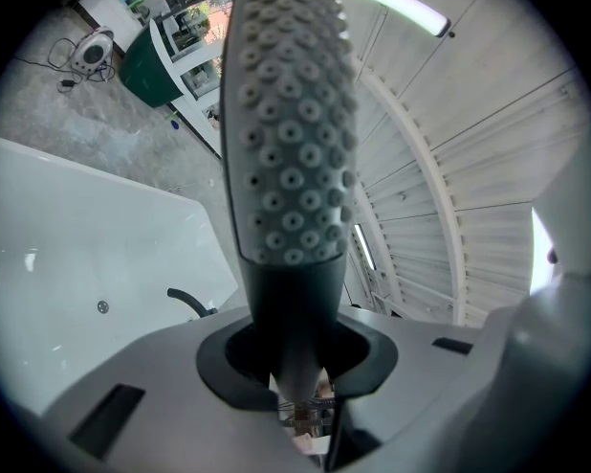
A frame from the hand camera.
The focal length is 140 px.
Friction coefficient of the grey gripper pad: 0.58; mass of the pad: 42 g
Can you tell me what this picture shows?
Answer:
It is a wide-angle view past a grey and black gripper part, with a smooth white surface on the left, a grey floor with a few items on it, and a pale ribbed ceiling on the right.
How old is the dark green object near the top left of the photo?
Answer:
Can't tell from the photo.
The spot near column 294, row 346 and the spot at column 395, row 228: which is further from the camera?
Answer:
The farther one is the spot at column 395, row 228.
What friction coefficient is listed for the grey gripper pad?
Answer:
The grey gripper pad's friction coefficient is listed as 0.58.
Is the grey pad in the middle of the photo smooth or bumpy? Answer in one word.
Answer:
Bumpy
How far away from the viewer does the spot at column 216, row 182 sit?
Answer:
Depth: 3.07 m.
Is the spot at column 190, row 264 less than 0.6 m from the camera? (yes/no)
Answer:
No
